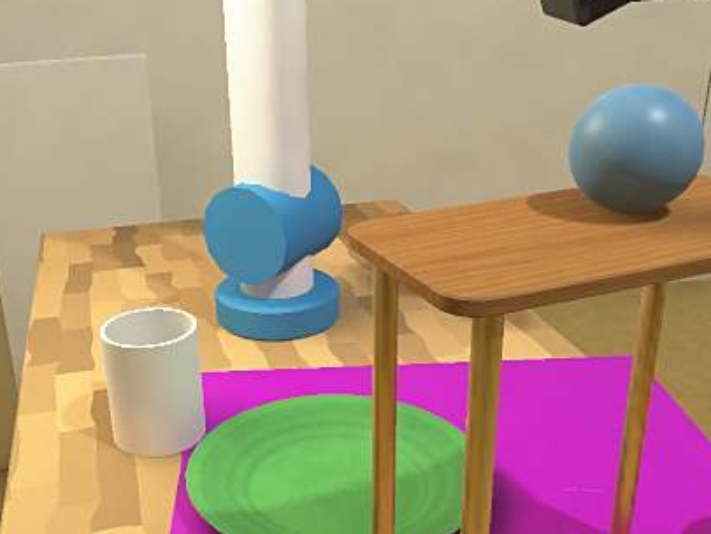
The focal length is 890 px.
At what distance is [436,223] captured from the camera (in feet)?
1.35

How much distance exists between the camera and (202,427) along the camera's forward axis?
2.206 feet

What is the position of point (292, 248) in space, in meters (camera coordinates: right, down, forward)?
(-0.059, -0.016, 0.810)

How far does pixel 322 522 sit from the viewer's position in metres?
0.57

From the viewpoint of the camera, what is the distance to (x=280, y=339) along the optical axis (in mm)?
838

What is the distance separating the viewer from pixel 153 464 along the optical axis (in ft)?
2.10

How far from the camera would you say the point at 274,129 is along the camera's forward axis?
79.4cm

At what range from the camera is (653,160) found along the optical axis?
15.37 inches

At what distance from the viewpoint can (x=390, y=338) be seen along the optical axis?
42.7 centimetres

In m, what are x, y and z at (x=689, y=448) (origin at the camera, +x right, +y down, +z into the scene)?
(0.240, 0.133, 0.665)

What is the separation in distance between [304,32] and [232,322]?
27.3 centimetres

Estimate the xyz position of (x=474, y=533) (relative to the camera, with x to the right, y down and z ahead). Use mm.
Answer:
(50, 112, 373)

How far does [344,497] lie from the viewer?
594 mm
